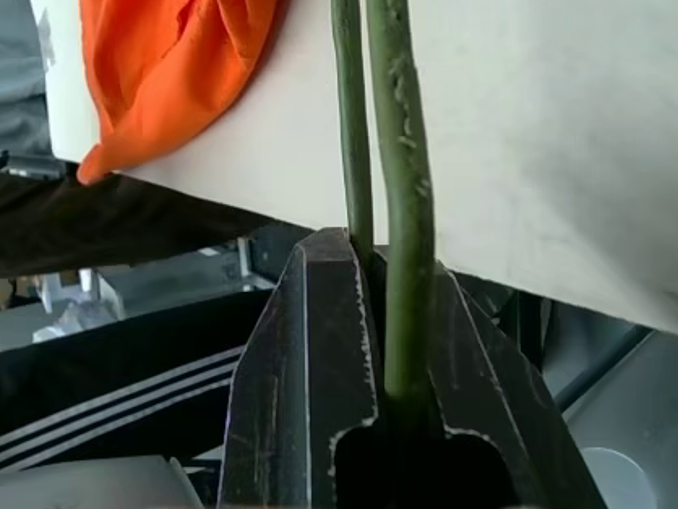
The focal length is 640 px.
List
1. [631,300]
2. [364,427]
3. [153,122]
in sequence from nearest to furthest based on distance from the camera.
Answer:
[364,427] < [631,300] < [153,122]

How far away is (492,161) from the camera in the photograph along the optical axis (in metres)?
0.140

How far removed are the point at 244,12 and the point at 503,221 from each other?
116 mm

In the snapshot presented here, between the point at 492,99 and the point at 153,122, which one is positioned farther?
the point at 153,122

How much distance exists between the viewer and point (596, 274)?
0.125 metres

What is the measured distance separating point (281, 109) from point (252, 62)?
0.067ft

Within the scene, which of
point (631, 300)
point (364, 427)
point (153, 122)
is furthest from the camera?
point (153, 122)

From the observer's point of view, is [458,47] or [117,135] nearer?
[458,47]

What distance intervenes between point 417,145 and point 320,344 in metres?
0.022

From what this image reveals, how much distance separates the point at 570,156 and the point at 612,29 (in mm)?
24

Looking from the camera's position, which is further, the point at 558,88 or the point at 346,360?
the point at 558,88

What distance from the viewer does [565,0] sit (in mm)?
116

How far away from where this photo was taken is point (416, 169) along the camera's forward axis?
0.202 ft

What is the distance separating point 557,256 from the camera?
13.2 centimetres

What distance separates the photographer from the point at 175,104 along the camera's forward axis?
0.263 m

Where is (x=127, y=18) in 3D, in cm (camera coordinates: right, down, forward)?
(-10.7, -12.0, 31.2)

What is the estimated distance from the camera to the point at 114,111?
365 mm

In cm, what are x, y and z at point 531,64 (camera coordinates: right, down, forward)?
(3.8, -3.8, 12.6)

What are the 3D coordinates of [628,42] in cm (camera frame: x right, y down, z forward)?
(5.0, -3.6, 10.8)

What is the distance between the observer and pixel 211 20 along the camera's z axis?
22.4cm

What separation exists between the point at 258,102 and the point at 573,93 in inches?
5.49

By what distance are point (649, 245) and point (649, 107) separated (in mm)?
24

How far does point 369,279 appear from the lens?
8.2cm
